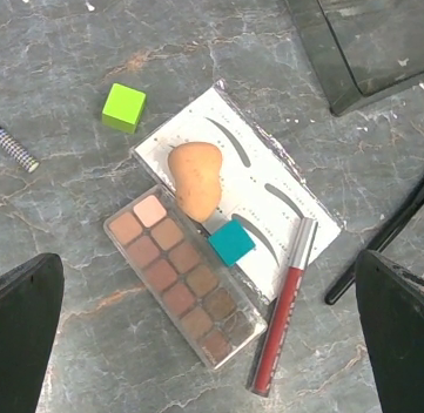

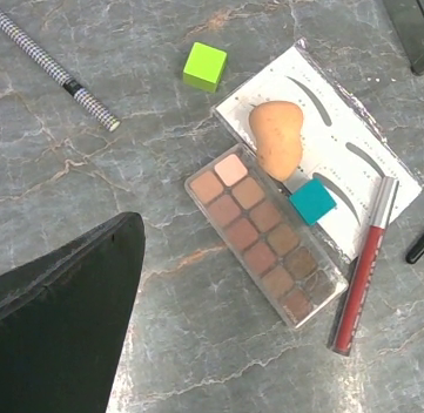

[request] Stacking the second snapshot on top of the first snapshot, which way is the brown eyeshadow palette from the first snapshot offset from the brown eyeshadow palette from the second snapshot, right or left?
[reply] left
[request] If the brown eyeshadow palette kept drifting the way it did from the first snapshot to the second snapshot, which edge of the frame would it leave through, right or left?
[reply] right
